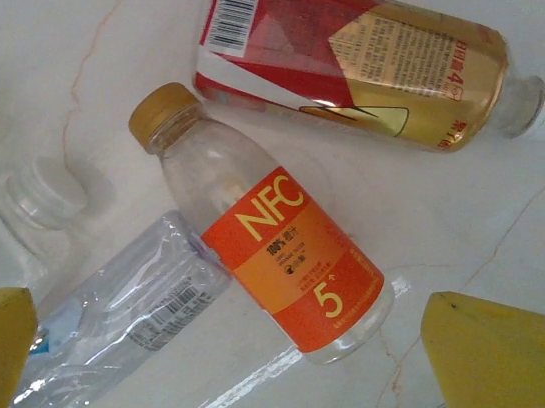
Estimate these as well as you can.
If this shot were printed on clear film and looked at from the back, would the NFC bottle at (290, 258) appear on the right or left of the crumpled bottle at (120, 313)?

left

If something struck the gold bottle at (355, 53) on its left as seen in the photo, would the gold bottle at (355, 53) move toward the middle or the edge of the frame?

the edge

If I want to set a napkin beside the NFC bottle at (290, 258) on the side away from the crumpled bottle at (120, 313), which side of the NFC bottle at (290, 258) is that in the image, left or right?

right

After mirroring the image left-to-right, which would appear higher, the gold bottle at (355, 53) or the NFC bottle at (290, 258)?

the gold bottle

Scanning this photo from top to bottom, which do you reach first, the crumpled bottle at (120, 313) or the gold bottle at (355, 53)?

the gold bottle

